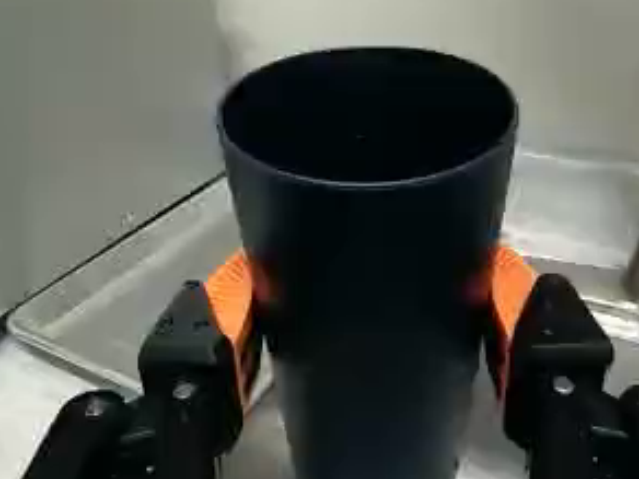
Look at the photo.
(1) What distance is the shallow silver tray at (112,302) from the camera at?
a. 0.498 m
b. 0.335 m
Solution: a
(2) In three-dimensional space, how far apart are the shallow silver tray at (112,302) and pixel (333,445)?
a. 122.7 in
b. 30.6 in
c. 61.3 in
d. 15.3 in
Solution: d
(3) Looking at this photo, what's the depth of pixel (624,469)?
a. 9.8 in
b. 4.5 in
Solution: b
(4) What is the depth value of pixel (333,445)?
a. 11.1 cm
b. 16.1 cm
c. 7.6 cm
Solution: b
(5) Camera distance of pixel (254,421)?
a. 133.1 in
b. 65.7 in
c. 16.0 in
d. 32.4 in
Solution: c
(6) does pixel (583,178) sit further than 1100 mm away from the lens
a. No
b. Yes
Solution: a
